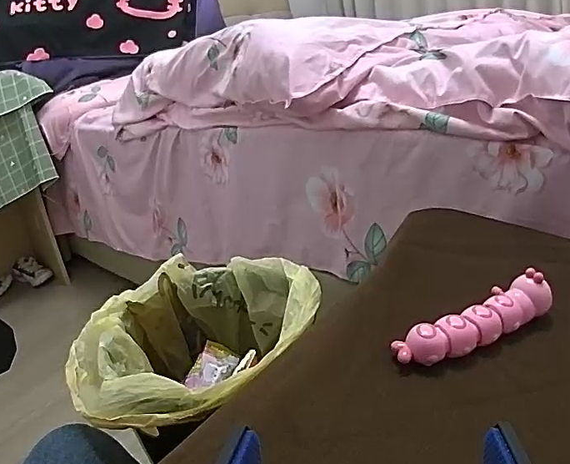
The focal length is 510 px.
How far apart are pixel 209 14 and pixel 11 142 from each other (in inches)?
44.14

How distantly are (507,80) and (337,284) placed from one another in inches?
18.35

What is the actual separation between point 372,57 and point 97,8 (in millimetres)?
1549

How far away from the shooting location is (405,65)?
75.8cm

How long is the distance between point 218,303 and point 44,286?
1.532 m

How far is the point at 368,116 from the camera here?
730 mm

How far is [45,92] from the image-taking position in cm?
155.2

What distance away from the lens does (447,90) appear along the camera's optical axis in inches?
25.79

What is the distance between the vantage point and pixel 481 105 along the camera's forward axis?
24.26 inches

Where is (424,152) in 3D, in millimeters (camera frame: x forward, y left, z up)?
(687, -188, 112)

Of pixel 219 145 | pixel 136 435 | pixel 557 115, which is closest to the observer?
pixel 136 435

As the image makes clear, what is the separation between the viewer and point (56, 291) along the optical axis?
1.771m

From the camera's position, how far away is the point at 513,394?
1.020 ft

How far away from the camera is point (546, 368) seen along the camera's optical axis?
1.079ft

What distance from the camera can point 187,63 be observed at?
102.1 cm

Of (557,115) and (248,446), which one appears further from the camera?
(557,115)

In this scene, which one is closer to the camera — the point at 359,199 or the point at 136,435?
the point at 136,435

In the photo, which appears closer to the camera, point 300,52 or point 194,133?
point 300,52

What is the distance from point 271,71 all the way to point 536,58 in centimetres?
39.7

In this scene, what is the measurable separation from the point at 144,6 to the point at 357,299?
2035mm

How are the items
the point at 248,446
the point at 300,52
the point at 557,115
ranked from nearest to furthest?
the point at 248,446
the point at 557,115
the point at 300,52

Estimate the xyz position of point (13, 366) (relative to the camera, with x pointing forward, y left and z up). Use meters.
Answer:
(1.396, 0.852, -0.374)

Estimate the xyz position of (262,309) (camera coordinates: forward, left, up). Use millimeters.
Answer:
(547, 25, -81)
